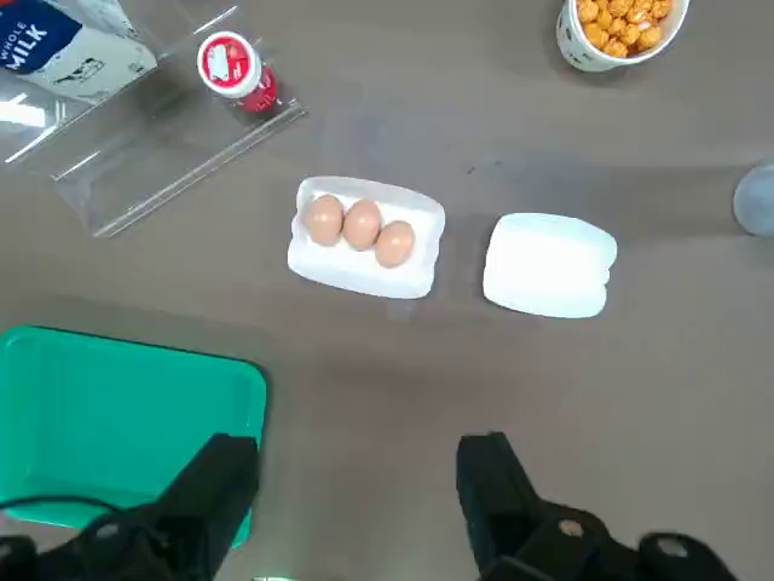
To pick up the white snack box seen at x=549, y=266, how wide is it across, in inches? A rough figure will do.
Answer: About 6 in
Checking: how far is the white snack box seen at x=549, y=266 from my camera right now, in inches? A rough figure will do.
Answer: About 22 in
